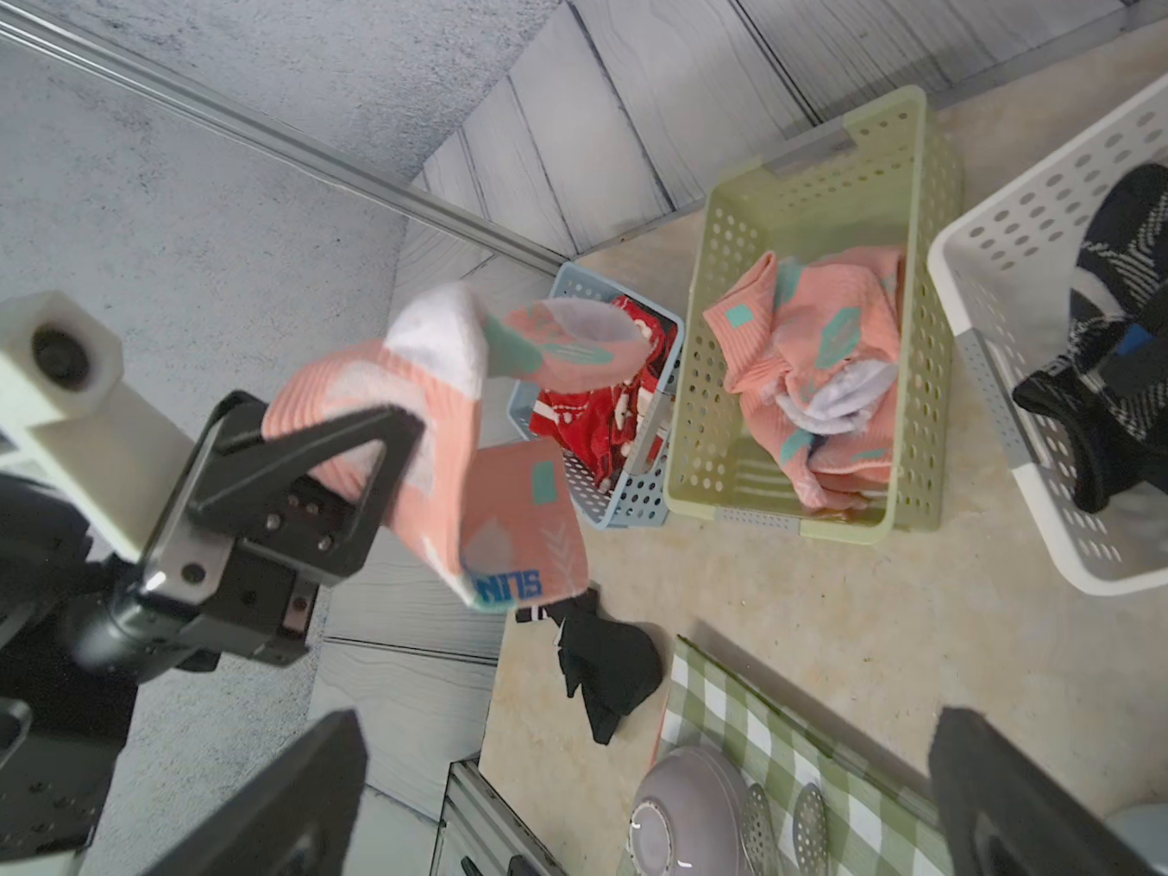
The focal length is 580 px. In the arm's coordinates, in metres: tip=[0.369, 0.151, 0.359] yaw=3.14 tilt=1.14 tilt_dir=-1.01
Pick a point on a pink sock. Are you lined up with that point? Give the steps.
Pink sock: at (443, 414)
Where the gripper would land if lowered straight down: (1154, 686)
Offset right in the image: about -0.113 m
Offset up in the image: about 0.084 m
Image right, in the arm's axes = (cos(yaw), sin(yaw)) = (cos(3.14), sin(3.14)) = (-1.000, 0.002)
Image up, in the arm's axes = (-sin(yaw), cos(yaw)) = (-0.002, -1.000)
Move = offset right * image right + offset up * image up = -0.113 * (-1.000, 0.002) + 0.084 * (-0.002, -1.000) = (0.113, -0.084) m
New position = tip + move = (0.369, 0.151) + (0.113, -0.084) = (0.482, 0.067) m
Length of the move = sqrt(0.113^2 + (-0.084)^2) = 0.141 m
Lined up (within 0.02 m)? 0.141 >= 0.02, so no
